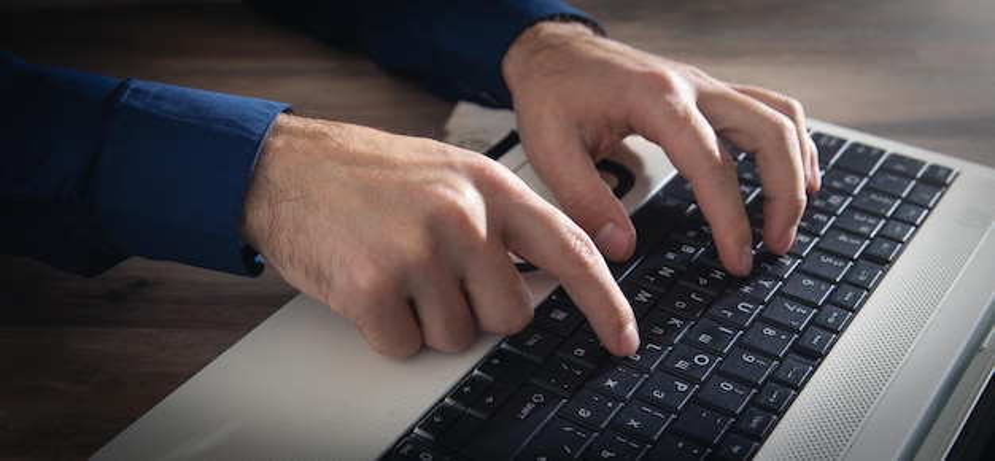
(1) Any idea how wide the shirt cuff @ x=180, y=174 is?
Solution: ~6.9 cm
(2) Can I get the width of the black key @ x=747, y=366?
Solution: ~1.3 cm
